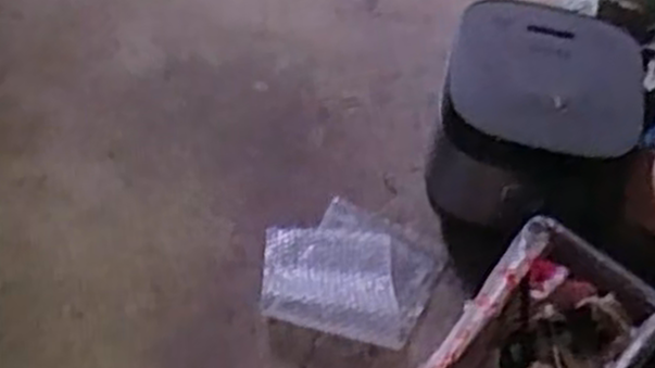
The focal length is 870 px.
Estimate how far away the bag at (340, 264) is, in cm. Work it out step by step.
Edge pixels: (264, 247), (431, 293)
Real size ≈ 23.8 cm
Size in pixels = √((431 - 264)² + (293 - 247)²) = 173 px
Distance = focal length · real size / size in pixels = 870 · 23.8 / 173 = 119.7 cm
